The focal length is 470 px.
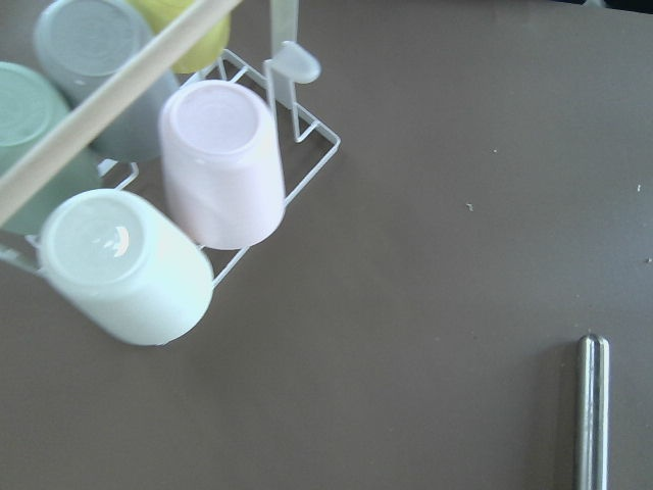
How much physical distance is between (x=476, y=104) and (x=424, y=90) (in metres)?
0.05

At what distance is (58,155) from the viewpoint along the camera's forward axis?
14.8 cm

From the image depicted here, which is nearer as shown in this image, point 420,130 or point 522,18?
point 420,130

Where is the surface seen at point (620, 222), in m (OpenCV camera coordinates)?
(0.266, -0.023, 0.429)

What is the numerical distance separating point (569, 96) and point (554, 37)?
0.07 metres

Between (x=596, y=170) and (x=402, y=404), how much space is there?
0.934 ft

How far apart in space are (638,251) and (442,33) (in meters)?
0.28

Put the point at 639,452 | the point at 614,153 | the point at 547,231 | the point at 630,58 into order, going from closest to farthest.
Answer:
the point at 639,452, the point at 547,231, the point at 614,153, the point at 630,58

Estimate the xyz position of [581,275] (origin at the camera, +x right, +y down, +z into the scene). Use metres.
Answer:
(0.219, 0.024, 0.408)

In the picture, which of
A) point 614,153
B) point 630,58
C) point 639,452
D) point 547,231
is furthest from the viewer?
point 630,58

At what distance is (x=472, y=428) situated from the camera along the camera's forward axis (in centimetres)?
36.2

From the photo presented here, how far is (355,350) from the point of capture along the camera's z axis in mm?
373

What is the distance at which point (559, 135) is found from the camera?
0.45 metres

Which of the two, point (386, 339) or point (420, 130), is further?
point (420, 130)

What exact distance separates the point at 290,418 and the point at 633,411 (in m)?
0.27

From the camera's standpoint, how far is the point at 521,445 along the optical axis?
1.180 ft

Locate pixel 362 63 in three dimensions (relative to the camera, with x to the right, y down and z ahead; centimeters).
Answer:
(3.5, -17.8, 46.0)

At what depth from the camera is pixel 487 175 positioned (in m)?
0.43

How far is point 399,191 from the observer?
1.380 feet

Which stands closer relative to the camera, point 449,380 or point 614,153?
point 449,380

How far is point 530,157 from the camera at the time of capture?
44.2 centimetres

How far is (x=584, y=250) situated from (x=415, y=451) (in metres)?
0.23

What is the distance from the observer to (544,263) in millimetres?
409
